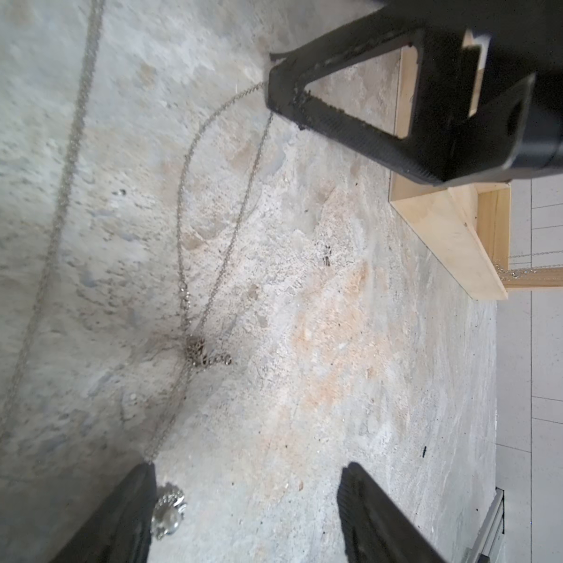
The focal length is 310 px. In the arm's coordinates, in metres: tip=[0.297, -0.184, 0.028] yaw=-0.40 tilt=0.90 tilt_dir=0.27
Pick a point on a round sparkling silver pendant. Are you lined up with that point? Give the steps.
Round sparkling silver pendant: pixel (168, 506)
Spot straight below the gripper: (199, 448)
Gap right in the image ≈ -0.013 m
Gap up in the image ≈ -0.014 m
Image right, in the arm's axes = (cos(yaw), sin(yaw)) = (cos(-0.40), sin(-0.40)) = (0.921, -0.389)
Image up, in the arm's axes = (-sin(yaw), cos(yaw)) = (0.389, 0.921)
Move = gap right * image right + gap up * image up = -0.013 * (0.921, -0.389) + (-0.014) * (0.389, 0.921) = (-0.017, -0.008) m
New position = tip + move = (0.297, -0.184) + (-0.017, -0.008) = (0.280, -0.192) m
Distance to move = sqrt((-0.017)^2 + (-0.008)^2) = 0.019 m
Lined up (within 0.02 m)? 0.019 < 0.02, so yes
